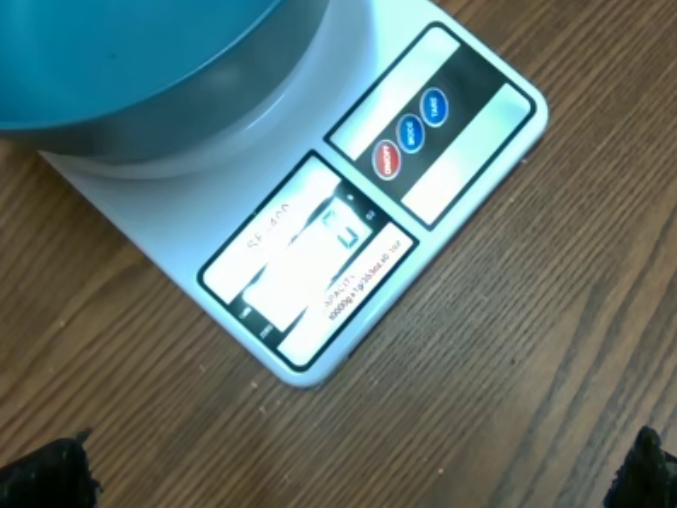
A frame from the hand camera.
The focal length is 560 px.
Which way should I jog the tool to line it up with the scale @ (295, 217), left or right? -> left
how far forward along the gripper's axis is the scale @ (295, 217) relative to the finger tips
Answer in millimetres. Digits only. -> 129
